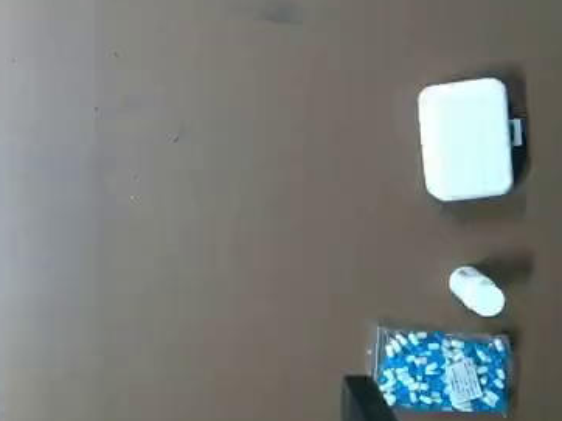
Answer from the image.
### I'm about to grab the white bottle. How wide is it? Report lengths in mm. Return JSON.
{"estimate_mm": 34}

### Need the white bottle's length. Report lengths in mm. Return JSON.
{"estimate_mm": 57}

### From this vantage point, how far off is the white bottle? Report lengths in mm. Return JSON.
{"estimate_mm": 554}

